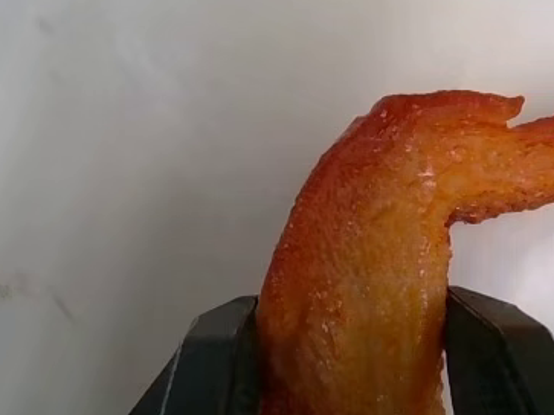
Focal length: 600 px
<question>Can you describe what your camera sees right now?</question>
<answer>A glossy, orange-brown cooked chicken wing sits between two dark gripper fingers, over a plain pale grey-white surface.</answer>
<question>what is distance between the orange chicken wing at [371, 339] and point [312, 284]
Tell me briefly.</question>
<answer>0.4 inches</answer>
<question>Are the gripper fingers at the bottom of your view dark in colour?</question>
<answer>Yes, they're dark.</answer>
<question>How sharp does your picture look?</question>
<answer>It's somewhat soft, with the pale background looking blurry.</answer>
<question>I'm trying to figure out if point [113, 180] or point [312, 284] is closer to the camera. Which? Tell me briefly.</question>
<answer>It looks like point [312, 284] is nearer.</answer>
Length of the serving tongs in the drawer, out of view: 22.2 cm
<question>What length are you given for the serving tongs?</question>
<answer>22.2 cm</answer>
<question>The orange chicken wing at [371, 339]: more than 2 inches from the lens or not?</question>
<answer>yes</answer>
